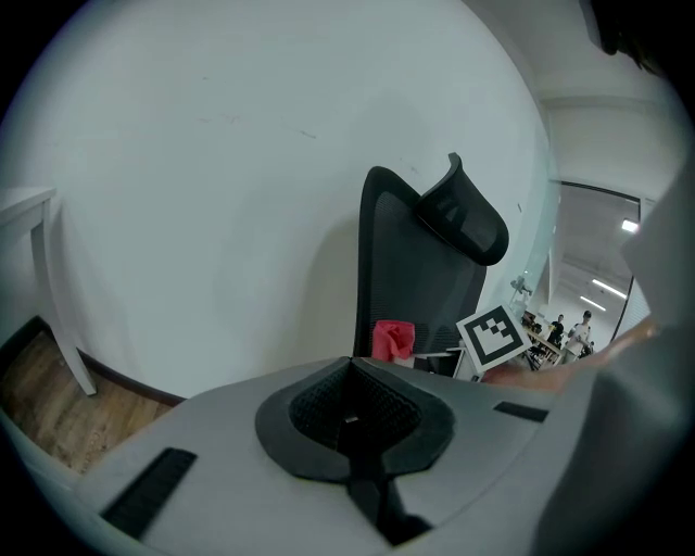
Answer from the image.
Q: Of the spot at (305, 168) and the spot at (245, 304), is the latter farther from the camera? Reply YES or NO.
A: YES
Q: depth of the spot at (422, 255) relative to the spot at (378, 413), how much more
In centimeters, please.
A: 24.9 cm
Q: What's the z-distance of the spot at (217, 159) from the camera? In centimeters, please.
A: 22.2 cm
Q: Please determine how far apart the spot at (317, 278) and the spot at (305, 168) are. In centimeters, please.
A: 23.7 cm
